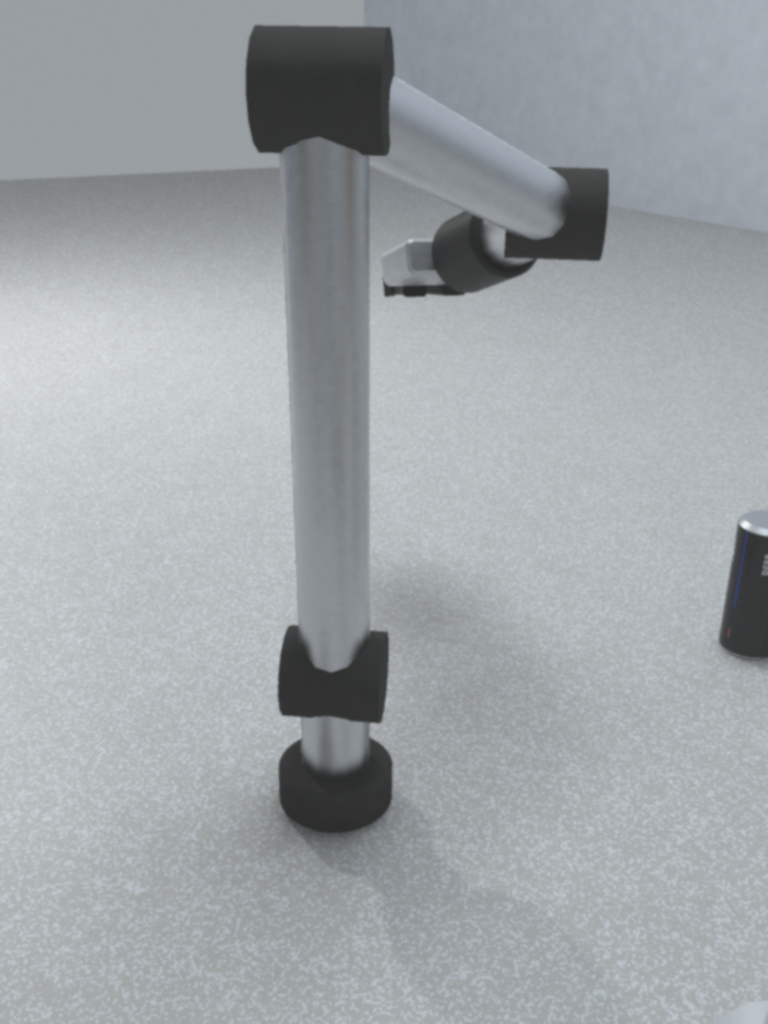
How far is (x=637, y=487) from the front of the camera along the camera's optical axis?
1367 millimetres

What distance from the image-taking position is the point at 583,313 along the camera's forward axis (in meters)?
2.283

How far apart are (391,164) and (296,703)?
0.359 m

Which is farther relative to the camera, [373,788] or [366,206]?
[373,788]

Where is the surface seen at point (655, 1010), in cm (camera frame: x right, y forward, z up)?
(16.0, 61.9, -29.5)

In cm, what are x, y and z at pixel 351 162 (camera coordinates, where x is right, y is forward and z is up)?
(-1.7, 56.2, 18.8)

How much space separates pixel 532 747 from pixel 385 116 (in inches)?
20.22

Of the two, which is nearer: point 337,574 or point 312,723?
point 337,574

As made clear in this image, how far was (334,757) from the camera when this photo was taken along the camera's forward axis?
0.745 metres

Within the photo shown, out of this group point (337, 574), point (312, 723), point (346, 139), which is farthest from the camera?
point (312, 723)

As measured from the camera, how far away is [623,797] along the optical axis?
796mm

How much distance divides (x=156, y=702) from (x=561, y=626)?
1.301 feet

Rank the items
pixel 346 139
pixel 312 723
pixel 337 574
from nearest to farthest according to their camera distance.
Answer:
pixel 346 139 → pixel 337 574 → pixel 312 723

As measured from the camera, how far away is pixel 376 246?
3.029 metres

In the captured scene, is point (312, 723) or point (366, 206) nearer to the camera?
point (366, 206)

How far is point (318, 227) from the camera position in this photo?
573mm

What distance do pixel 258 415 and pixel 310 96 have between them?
1093 millimetres

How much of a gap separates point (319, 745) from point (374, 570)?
16.09 inches

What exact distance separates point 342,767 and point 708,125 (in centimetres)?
329.7

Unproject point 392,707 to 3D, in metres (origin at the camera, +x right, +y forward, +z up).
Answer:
(0.007, 0.901, -0.168)

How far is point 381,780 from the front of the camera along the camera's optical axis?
75.8 centimetres

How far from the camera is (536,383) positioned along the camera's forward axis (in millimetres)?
1793

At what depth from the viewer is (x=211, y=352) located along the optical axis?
1.945 meters
